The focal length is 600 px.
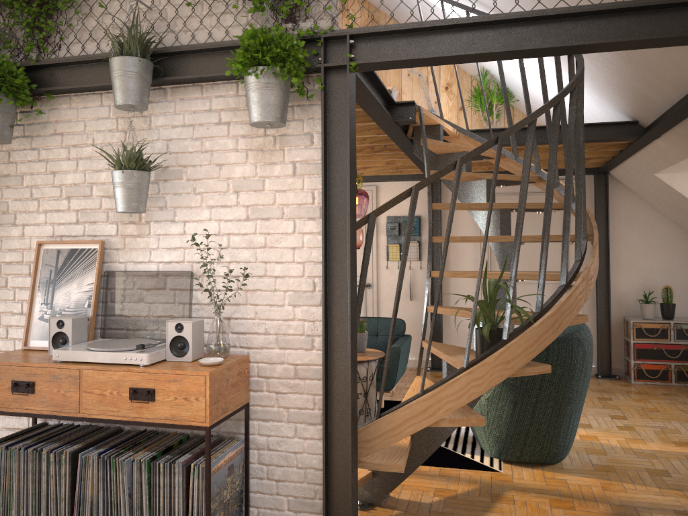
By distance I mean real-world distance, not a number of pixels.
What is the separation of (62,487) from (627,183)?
6239 millimetres

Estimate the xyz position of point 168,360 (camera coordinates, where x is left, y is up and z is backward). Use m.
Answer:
(0.82, -0.60, -2.79)

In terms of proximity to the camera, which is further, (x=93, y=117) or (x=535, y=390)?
(x=535, y=390)

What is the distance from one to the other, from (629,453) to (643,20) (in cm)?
316

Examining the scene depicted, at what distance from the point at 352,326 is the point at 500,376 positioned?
783 mm

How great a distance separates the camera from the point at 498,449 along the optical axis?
161 inches

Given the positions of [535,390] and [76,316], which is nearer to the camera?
[76,316]

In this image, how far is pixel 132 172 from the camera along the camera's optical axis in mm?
2892

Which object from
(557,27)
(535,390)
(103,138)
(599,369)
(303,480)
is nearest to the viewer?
(557,27)

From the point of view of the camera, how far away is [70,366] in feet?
8.88

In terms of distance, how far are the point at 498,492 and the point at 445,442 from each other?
96cm

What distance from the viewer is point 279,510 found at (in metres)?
2.92

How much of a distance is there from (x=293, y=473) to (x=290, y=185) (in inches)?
55.4

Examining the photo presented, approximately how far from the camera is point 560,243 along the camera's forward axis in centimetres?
709

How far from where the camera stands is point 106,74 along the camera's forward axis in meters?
3.18

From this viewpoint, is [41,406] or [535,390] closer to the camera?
[41,406]

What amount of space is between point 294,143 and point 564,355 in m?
2.33

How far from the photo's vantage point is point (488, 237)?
3.86m

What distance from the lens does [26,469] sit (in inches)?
109

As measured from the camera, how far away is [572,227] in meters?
7.04

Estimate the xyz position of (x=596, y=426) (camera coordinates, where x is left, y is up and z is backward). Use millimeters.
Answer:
(-2108, -1613, -4960)

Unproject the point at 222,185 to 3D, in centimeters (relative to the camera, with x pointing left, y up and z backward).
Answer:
(62, 24, -304)

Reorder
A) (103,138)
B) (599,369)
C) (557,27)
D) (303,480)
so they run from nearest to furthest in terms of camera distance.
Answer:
(557,27)
(303,480)
(103,138)
(599,369)
